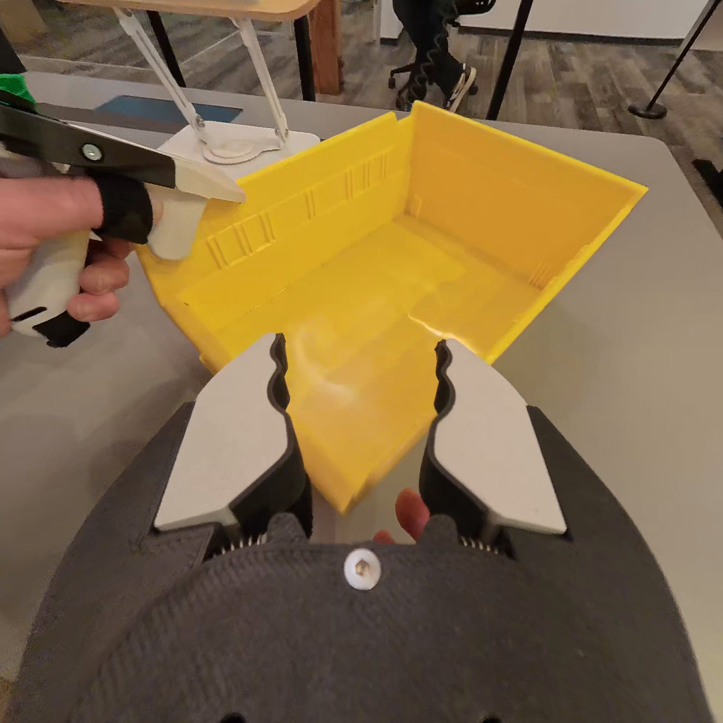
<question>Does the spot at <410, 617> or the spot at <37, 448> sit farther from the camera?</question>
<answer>the spot at <37, 448></answer>
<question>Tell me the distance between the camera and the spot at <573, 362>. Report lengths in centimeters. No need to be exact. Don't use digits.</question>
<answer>twenty-six centimetres</answer>
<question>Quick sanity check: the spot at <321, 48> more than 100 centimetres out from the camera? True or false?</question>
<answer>true</answer>
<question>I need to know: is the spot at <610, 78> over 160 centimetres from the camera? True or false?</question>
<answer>true</answer>
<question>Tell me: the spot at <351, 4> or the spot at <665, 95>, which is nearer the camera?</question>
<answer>the spot at <665, 95></answer>
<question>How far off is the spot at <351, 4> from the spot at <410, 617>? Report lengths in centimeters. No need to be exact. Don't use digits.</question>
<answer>six hundred one centimetres</answer>
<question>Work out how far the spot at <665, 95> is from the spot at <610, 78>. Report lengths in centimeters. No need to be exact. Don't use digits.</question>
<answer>forty-five centimetres</answer>
